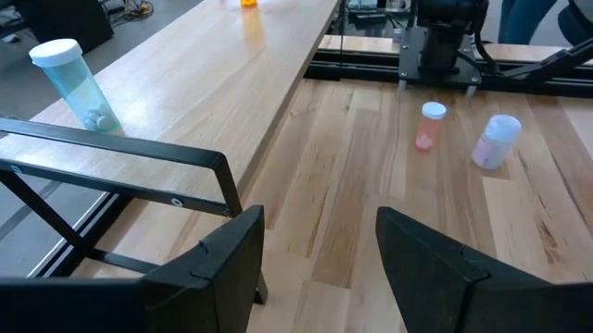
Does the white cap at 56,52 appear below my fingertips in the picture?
Nope.

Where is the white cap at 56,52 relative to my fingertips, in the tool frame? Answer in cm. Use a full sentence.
It's 15.6 centimetres to the left, 6.0 centimetres up and 9.4 centimetres forward.

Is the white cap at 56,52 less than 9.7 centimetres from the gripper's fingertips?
nope

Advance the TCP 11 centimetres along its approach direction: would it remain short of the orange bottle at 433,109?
yep

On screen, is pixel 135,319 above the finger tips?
Nope.

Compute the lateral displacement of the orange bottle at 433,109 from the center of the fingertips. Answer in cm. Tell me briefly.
15.0 centimetres to the right, more or less.

